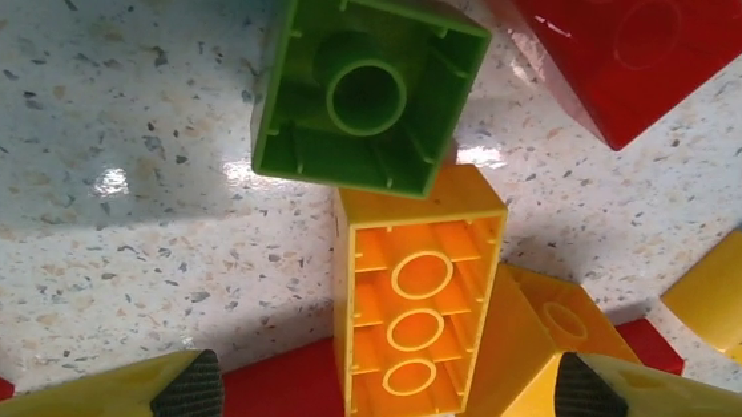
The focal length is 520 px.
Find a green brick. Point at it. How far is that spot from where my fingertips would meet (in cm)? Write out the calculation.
Where the fingertips would meet: at (388, 377), depth ≈ 9.3 cm
Green brick: at (374, 69), depth ≈ 8.8 cm
Forward = object depth - fingertip depth = 8.8 - 9.3 = -0.5 cm
Right of the fingertips ≈ -0.2 cm
Down from the fingertips ≈ -5.4 cm
Distance = √(forward² + right² + down²) = √((-0.5)² + (-0.2)² + (-5.4)²) = 5.4 cm
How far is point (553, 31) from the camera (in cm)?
8.3
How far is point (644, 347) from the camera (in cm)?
15.9
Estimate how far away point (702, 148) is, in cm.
13.5
